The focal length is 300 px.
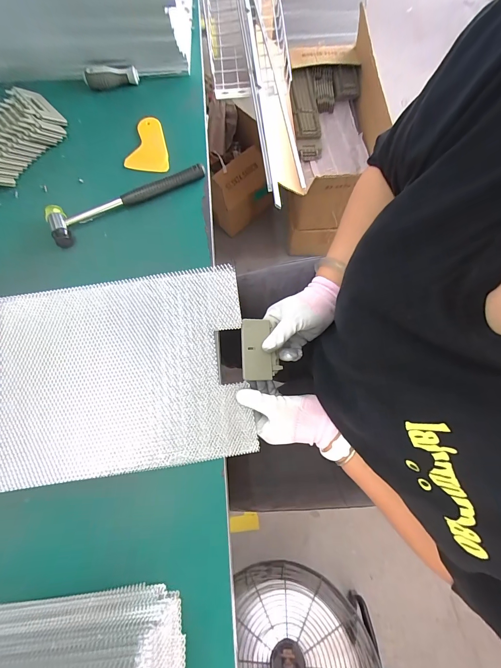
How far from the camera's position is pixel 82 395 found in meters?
0.394

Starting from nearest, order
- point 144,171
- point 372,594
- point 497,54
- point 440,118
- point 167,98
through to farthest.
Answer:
1. point 497,54
2. point 440,118
3. point 144,171
4. point 167,98
5. point 372,594

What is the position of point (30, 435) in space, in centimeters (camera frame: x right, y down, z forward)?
(-28.1, 12.9, 37.9)

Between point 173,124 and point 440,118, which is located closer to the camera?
point 440,118

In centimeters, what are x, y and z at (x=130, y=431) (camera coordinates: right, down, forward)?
(-15.2, 12.4, 37.6)

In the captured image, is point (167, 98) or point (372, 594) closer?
point (167, 98)

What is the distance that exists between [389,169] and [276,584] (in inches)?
40.17

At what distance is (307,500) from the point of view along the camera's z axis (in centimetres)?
47.3

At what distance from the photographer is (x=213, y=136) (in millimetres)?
1043

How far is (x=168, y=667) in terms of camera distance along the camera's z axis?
28.9 cm

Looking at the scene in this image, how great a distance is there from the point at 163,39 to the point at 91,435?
23.54 inches

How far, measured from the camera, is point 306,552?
3.240 ft

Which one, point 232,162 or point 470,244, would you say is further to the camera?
point 232,162

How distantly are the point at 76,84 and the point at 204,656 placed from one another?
88.4 centimetres

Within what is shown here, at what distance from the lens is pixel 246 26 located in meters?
0.792

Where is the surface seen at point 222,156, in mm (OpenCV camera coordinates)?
(-108, -670, 1125)

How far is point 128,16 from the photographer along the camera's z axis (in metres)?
0.420

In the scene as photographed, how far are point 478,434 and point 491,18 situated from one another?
274 mm

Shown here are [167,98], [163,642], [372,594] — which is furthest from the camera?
[372,594]

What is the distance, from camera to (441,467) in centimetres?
22.0

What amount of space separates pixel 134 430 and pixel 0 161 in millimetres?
451

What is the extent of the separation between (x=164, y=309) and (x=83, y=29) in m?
0.436

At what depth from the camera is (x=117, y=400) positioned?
1.277 feet
